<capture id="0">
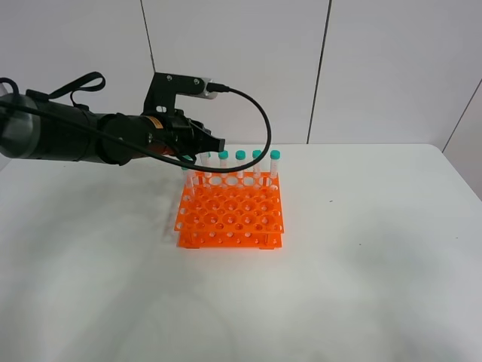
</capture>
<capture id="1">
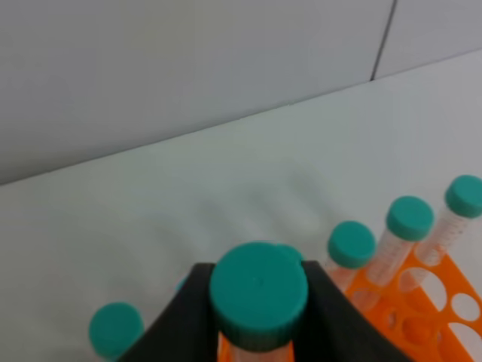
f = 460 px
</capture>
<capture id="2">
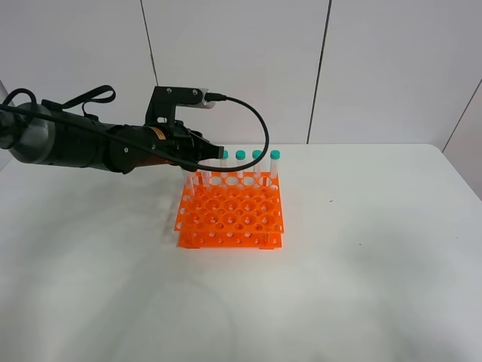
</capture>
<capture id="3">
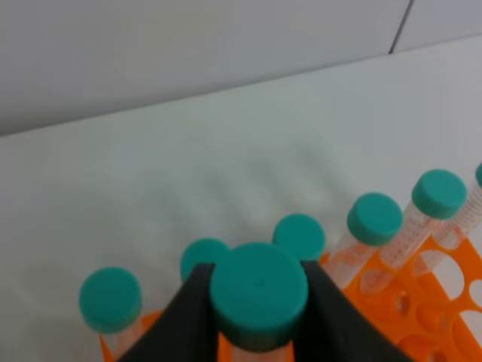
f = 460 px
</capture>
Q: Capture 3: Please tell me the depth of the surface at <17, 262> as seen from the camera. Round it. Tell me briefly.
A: About 30 centimetres from the camera.
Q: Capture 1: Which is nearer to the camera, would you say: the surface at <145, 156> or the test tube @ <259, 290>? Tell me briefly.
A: That would be the test tube @ <259, 290>.
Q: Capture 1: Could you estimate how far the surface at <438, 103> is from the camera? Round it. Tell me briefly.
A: 45 centimetres, roughly.
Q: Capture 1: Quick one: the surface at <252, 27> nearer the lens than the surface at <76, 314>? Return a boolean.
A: false
